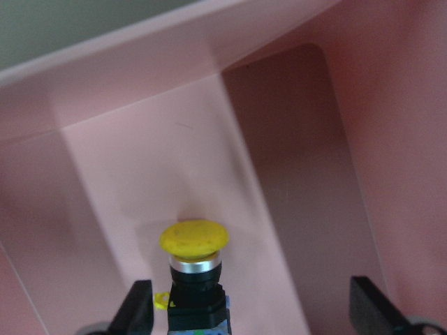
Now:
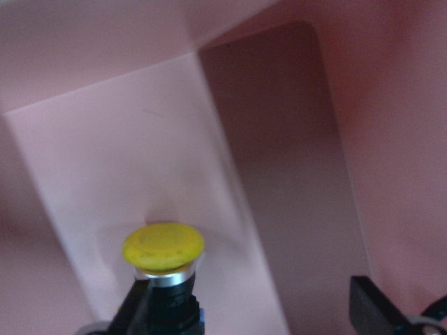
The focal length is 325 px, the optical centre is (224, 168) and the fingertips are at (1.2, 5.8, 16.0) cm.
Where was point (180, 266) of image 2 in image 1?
[209, 254]
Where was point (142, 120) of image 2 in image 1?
[175, 132]
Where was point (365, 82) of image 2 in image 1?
[367, 92]
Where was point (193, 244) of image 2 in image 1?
[220, 236]
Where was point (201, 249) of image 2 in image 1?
[227, 240]
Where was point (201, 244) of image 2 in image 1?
[227, 236]
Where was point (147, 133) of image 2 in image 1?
[179, 143]
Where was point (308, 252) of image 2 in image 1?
[322, 251]
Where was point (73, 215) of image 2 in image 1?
[116, 214]
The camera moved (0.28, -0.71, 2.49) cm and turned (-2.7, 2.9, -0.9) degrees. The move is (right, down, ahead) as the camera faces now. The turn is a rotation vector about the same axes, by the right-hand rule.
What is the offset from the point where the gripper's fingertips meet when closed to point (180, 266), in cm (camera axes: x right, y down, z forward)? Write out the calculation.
Match in image 1: (209, 254)
Lens distortion: small
With the camera's turn undone = (209, 254) rotated by (2.7, -2.9, 0.9) degrees = (192, 238)
Disparity in y = 238 − 266 = -28 px
Pixels from centre = 238 − 168 = 70 px
Depth = (focal length × move down − pixels from centre × move ahead) ÷ disparity = (325 × (-0.71) − 70 × 2.49) ÷ (-28) = (-230.75 − 174.3) ÷ (-28) = -405.05 ÷ (-28) = 14.5 cm
Right of the camera = (x − centre x) × depth ÷ focal length = (180 − 224) × 14.5 ÷ 325 = -2.0 cm
Down from the camera = (y − centre y) × depth ÷ focal length = (266 − 168) × 14.5 ÷ 325 = 4.4 cm
From the fingertips = (right, down, depth) − fingertips = (-2.0, 4.4, 14.5) − (1.2, 5.8, 16.0) = (-3.2, -1.4, -1.5) cm
Between the fingers? maybe
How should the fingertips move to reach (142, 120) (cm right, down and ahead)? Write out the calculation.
Match in image 1: (175, 132)
Lens distortion: small
With the camera's turn undone = (175, 132) rotated by (2.7, -2.9, 0.9) degrees = (158, 115)
Disparity in x = 158 − 142 = 16 px
Pixels from centre = 158 − 224 = -66 px
Depth = (focal length × move right − pixels from centre × move ahead) ÷ disparity = (325 × 0.28 − (-66) × 2.49) ÷ 16 = (91 − (-164.34)) ÷ 16 = 255.34 ÷ 16 = 16.0 cm
Right of the camera = (x − centre x) × depth ÷ focal length = (142 − 224) × 16.0 ÷ 325 = -4.0 cm
Down from the camera = (y − centre y) × depth ÷ focal length = (120 − 168) × 16.0 ÷ 325 = -2.4 cm
From the fingertips = (right, down, depth) − fingertips = (-4.0, -2.4, 16.0) − (1.2, 5.8, 16.0) = (-5.2, -8.2, 0.0) cm
Between the fingers? no
